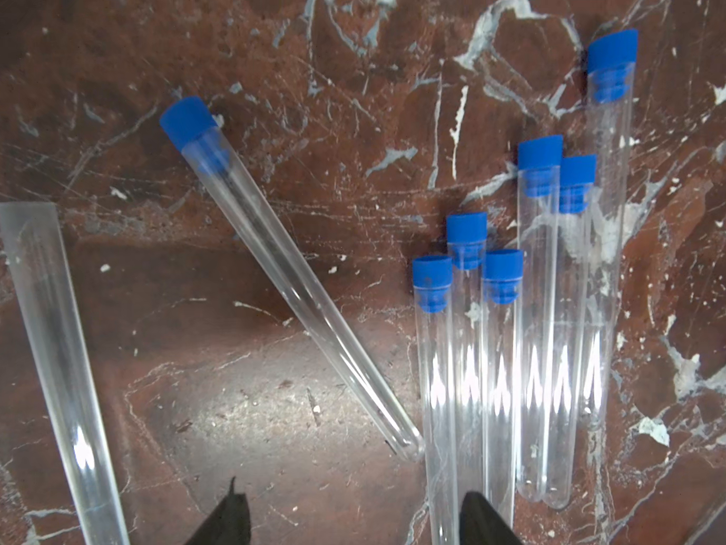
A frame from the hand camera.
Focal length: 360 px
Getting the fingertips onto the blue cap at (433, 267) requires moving 0.031m right, 0.040m up and 0.068m forward.
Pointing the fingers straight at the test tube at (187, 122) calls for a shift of 0.052m left and 0.087m up.
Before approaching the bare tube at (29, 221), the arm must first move 0.109m left and 0.059m up.
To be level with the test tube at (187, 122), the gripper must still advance 0.063m.
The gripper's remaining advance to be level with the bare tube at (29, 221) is 0.057m.
